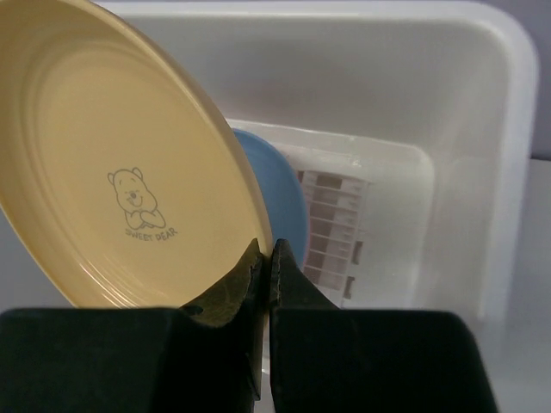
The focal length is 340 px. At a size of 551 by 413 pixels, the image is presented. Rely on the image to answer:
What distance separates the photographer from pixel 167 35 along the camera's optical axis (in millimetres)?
245

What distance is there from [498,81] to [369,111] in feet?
0.382

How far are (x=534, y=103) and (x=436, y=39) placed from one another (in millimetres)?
61

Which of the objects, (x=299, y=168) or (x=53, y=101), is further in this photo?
(x=299, y=168)

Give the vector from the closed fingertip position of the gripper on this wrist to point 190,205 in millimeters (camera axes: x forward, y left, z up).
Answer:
(13, 39, 18)

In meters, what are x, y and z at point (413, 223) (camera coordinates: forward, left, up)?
(0.294, -0.114, -0.016)

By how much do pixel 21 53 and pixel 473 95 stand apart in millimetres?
238

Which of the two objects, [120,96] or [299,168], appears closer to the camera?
[120,96]

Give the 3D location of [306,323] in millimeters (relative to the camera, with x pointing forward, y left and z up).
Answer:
(33, -2, -11)

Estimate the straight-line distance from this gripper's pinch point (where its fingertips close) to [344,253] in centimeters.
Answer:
16.8

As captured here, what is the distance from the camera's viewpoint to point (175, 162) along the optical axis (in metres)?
0.155

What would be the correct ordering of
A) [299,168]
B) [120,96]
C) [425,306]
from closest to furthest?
1. [120,96]
2. [425,306]
3. [299,168]

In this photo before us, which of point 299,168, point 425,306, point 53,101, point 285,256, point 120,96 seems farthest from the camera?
point 299,168

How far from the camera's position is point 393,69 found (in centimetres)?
21.7

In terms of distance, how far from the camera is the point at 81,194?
196mm

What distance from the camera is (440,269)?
230 mm

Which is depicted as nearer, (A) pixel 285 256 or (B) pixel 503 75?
(A) pixel 285 256

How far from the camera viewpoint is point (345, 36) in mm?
200

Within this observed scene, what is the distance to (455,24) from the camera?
0.170 meters

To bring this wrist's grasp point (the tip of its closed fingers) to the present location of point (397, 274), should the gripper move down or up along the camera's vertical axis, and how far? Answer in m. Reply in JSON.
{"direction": "down", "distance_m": 0.042}

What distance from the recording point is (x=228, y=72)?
0.899 ft

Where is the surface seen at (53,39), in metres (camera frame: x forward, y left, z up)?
(0.150, 0.103, 0.074)

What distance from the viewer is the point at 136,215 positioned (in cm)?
18.2

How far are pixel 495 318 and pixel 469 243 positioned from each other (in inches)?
1.74

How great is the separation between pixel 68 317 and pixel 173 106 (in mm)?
123

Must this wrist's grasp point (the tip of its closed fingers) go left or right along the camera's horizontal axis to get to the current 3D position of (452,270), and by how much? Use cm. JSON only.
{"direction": "right", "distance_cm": 10.5}

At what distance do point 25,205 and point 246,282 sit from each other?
7.25 inches
